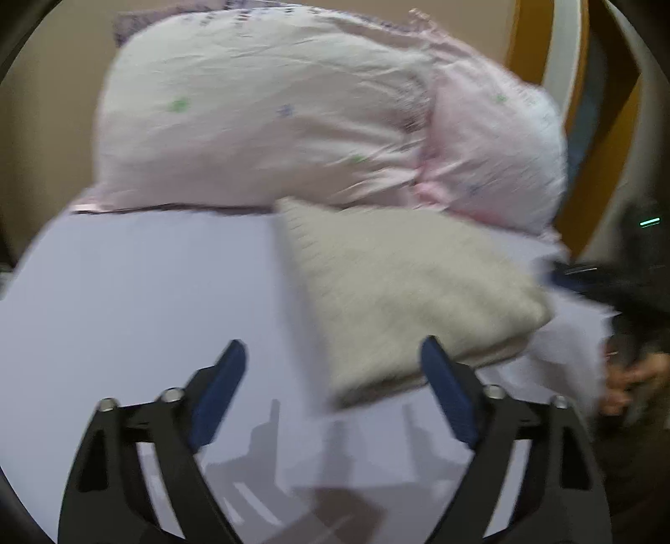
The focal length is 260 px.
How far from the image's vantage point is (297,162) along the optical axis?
1.028 feet

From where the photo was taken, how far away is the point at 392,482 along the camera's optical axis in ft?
0.395

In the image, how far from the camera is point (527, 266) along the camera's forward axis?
36.1cm

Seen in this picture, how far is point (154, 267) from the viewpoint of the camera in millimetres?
230

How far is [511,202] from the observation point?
1.417 ft

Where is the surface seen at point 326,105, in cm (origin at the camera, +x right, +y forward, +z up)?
(-0.3, 27.7, 21.1)

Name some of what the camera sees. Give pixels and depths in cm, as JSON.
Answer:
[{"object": "pink pillows", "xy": [292, 117], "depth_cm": 27.6}, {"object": "bed", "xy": [138, 293], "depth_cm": 20.1}, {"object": "folded sweater", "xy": [401, 293], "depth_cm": 17.3}]

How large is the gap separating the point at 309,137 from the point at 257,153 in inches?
2.76

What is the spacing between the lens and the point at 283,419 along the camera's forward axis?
14.8 centimetres

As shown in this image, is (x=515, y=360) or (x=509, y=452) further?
(x=515, y=360)

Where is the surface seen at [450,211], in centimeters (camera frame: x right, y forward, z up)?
(24.3, 46.1, 12.0)

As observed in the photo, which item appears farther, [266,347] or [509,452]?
[266,347]

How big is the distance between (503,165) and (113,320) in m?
0.634

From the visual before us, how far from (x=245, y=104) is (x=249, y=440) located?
0.335 metres

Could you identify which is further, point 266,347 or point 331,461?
point 266,347

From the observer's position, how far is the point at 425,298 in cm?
17.1

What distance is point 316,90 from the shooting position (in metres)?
0.262

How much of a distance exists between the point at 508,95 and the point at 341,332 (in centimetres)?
52.2
